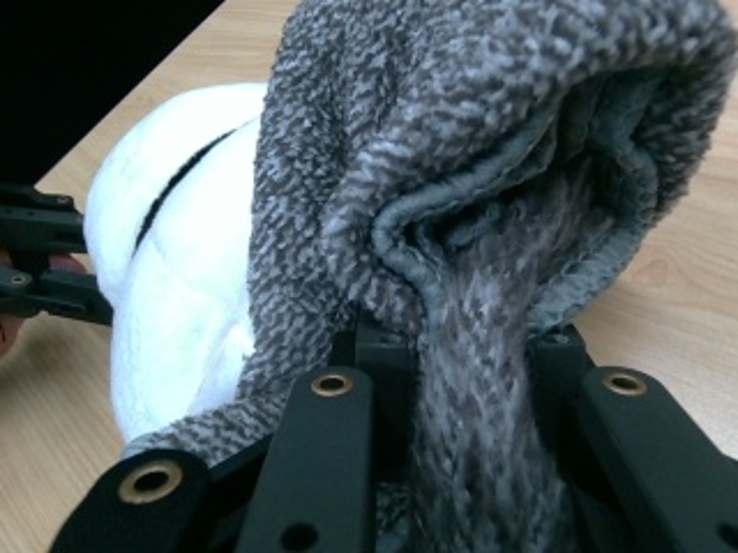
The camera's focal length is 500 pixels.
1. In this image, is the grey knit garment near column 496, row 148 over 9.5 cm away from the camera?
nope
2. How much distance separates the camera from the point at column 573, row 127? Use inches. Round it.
3
